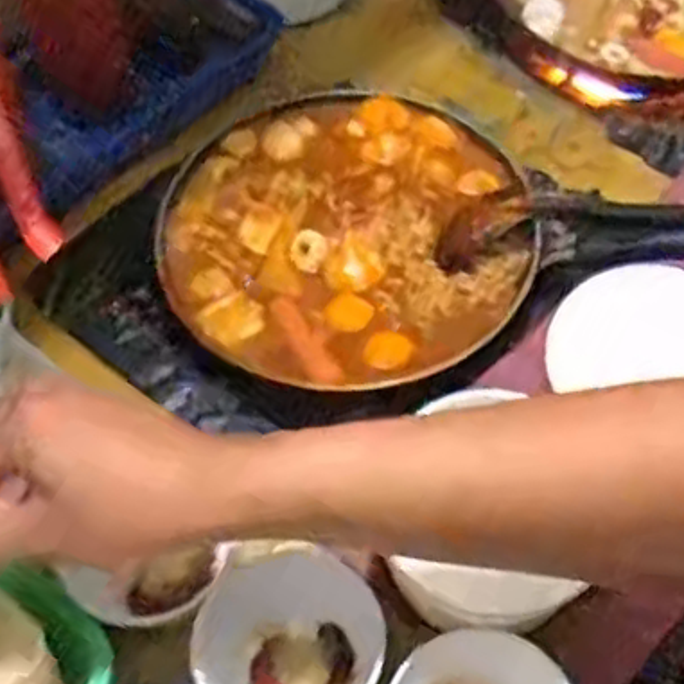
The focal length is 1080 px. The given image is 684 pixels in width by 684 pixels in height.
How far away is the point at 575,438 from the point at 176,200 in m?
0.357

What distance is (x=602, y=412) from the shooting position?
1.457 feet

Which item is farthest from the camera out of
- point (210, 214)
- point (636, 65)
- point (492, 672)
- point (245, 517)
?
point (636, 65)

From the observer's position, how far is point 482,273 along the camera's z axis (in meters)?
0.671

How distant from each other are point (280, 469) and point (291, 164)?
0.328m

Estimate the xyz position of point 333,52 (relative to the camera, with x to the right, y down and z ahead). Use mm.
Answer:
(-6, -221, 838)

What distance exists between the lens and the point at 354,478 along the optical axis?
445 mm

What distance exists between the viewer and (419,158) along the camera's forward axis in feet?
2.368

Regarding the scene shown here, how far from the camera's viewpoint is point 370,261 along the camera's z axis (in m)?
0.675

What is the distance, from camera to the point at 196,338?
25.78 inches

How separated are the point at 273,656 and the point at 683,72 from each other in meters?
0.515

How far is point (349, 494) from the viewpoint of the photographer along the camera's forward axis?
444 mm

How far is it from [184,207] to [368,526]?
323 millimetres

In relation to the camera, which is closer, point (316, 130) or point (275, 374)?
point (275, 374)

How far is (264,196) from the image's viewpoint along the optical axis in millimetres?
710

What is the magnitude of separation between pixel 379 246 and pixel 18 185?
278 millimetres

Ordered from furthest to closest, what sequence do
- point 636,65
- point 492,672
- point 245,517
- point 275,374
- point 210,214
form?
1. point 636,65
2. point 210,214
3. point 275,374
4. point 492,672
5. point 245,517

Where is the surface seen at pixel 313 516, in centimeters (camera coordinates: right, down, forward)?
(-1.2, 7.2, 44.5)

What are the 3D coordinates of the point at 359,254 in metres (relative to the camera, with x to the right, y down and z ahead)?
(0.011, -0.055, 0.674)

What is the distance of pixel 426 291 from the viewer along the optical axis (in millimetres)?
668

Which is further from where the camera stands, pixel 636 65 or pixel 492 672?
pixel 636 65

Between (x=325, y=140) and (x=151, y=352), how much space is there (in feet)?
0.605

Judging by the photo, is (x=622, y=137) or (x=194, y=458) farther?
(x=622, y=137)
